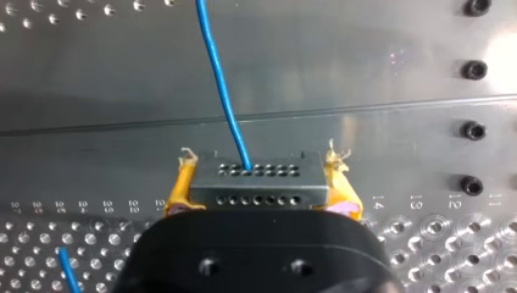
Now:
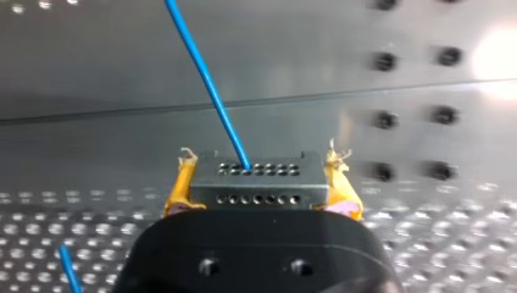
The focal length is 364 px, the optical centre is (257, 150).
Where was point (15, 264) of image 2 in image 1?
[27, 273]
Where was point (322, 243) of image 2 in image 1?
on the gripper
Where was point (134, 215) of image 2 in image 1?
hidden
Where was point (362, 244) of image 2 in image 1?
on the gripper
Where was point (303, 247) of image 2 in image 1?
on the gripper
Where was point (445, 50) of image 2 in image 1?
out of view
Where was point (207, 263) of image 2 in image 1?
on the gripper
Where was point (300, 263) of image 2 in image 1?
on the gripper
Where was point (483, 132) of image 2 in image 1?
out of view
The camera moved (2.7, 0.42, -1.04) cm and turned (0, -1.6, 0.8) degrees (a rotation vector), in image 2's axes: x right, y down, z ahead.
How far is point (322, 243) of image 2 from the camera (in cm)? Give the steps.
Match in image 1: it moves with the camera, so can't triangulate
Depth by eye ~ 7.5 cm
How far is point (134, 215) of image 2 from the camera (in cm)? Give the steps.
Match in image 1: hidden, so can't triangulate
Depth by eye ~ 25.2 cm
